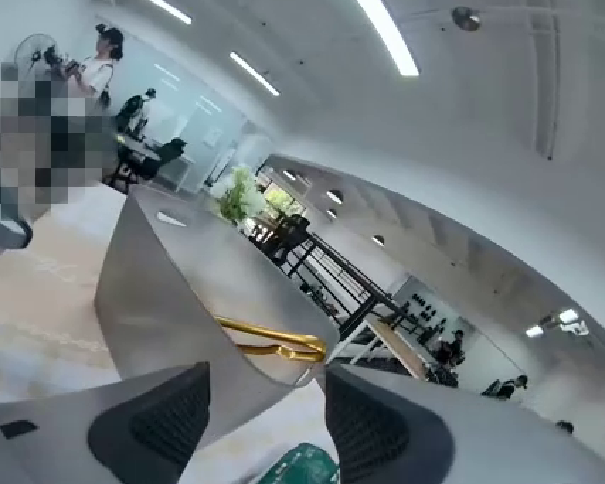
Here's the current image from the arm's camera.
[request] Between the spot at (72, 255) and the spot at (265, 398), what's the distance? (Unit: cm) Use a full sentence.
[reply] A straight line from the spot at (72, 255) to the spot at (265, 398) would be 53.2 cm long.
[request] Please report the distance between the lens and the container at (160, 283). (Unit: cm) Use a full sentence.
[reply] The camera is separated from the container at (160, 283) by 17.2 cm.
